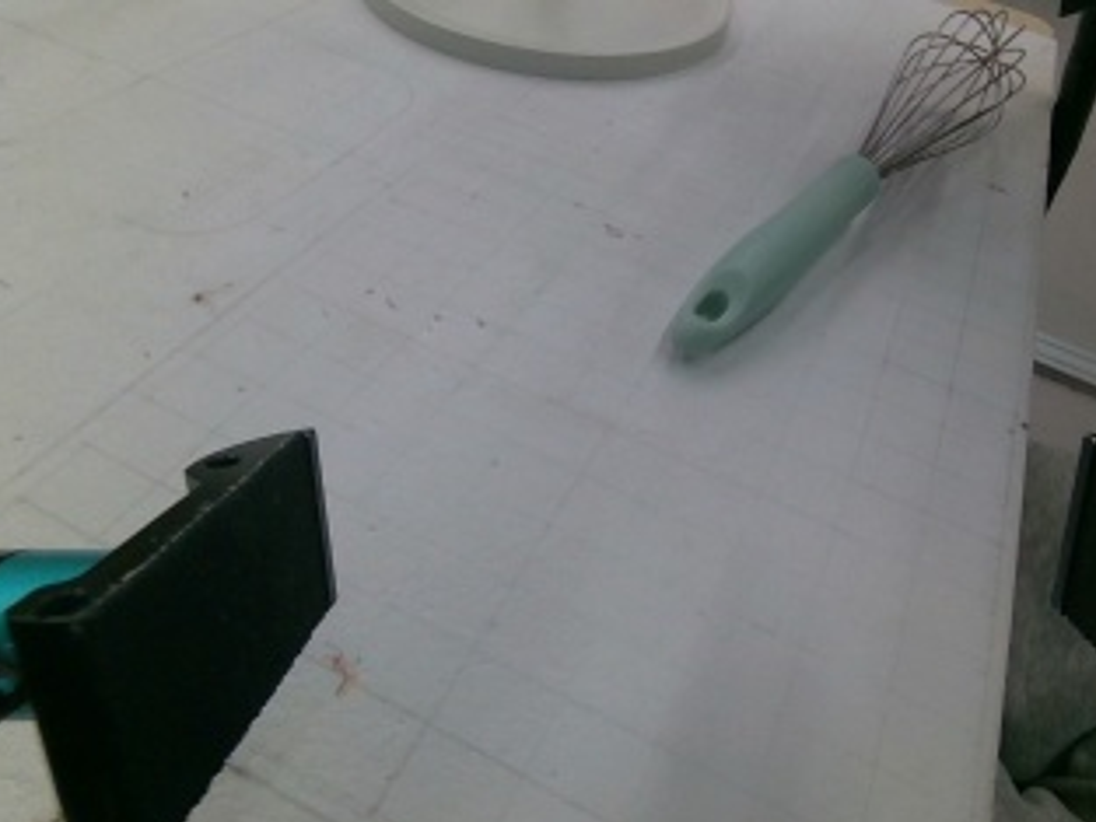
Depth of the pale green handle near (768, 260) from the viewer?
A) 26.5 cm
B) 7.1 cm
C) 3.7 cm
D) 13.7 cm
A)
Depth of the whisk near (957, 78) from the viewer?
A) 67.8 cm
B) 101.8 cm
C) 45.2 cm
C)
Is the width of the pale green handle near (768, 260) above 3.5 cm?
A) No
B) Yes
A)
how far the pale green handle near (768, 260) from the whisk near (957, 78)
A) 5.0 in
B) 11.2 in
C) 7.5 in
B)
